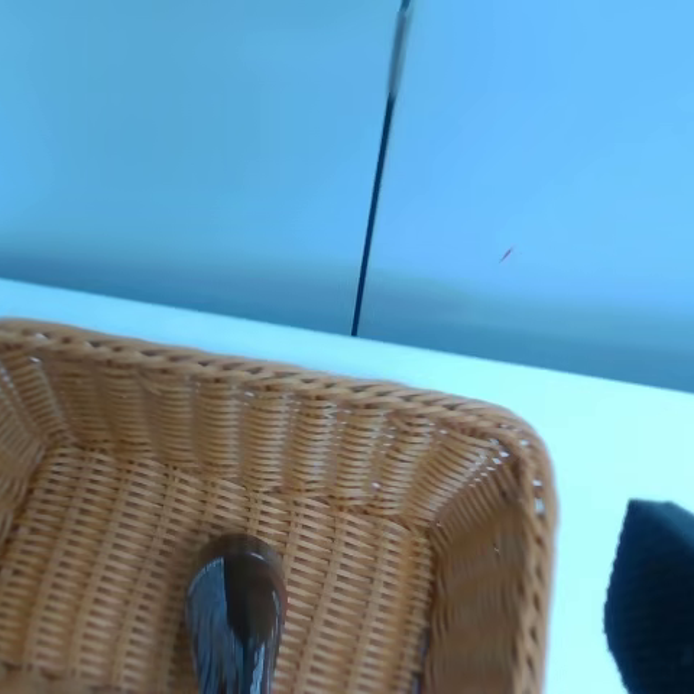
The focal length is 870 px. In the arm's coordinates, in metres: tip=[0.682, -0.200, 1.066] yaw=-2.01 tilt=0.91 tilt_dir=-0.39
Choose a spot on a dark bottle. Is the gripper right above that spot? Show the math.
Dark bottle: at (236, 593)
Where the gripper would land: below the picture
Error right in the picture ≈ -0.023 m
Error up in the picture ≈ 0.066 m
Picture right, in the arm's axes = (cos(yaw), sin(yaw)) = (cos(-2.01), sin(-2.01)) = (-0.425, -0.905)
Picture up, in the arm's axes = (-sin(yaw), cos(yaw)) = (0.905, -0.425)
Move = error right × picture right + error up × picture up = -0.023 × (-0.425, -0.905) + 0.066 × (0.905, -0.425) = (0.070, -0.007) m
Target = tip + move = (0.682, -0.200) + (0.070, -0.007) = (0.752, -0.207) m
Distance to move = √(0.070² + (-0.007)²) = 0.070 m
Lined up (within 0.02 m)? 0.070 ≥ 0.02, so no
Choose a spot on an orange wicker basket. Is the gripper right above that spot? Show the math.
Orange wicker basket: at (68, 463)
Where the gripper would land: below the picture
Error right in the picture ≈ -0.119 m
Error up in the picture ≈ 0.155 m
Picture right, in the arm's axes = (cos(yaw), sin(yaw)) = (cos(-2.01), sin(-2.01)) = (-0.425, -0.905)
Picture up, in the arm's axes = (-sin(yaw), cos(yaw)) = (0.905, -0.425)
Move = error right × picture right + error up × picture up = -0.119 × (-0.425, -0.905) + 0.155 × (0.905, -0.425) = (0.191, 0.042) m
Target = tip + move = (0.682, -0.200) + (0.191, 0.042) = (0.873, -0.158) m
Distance to move = √(0.191² + 0.042²) = 0.196 m
Lined up (within 0.02 m)? 0.196 ≥ 0.02, so no
